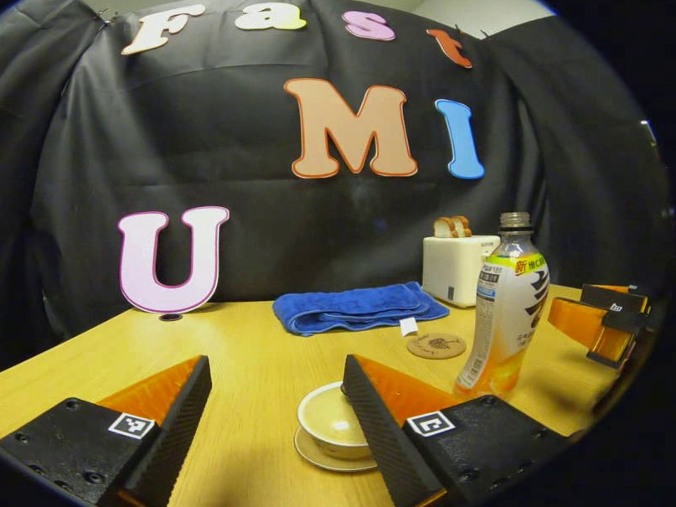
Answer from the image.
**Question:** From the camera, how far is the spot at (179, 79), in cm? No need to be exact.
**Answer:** About 53 cm.

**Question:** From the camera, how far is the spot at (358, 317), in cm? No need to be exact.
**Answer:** About 50 cm.

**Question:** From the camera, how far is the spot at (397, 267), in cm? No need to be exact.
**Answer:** About 81 cm.

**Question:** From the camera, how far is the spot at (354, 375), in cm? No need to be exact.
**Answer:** About 13 cm.

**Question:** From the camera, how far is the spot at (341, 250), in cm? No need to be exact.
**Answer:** About 75 cm.

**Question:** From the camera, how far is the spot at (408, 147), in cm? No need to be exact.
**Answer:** About 75 cm.

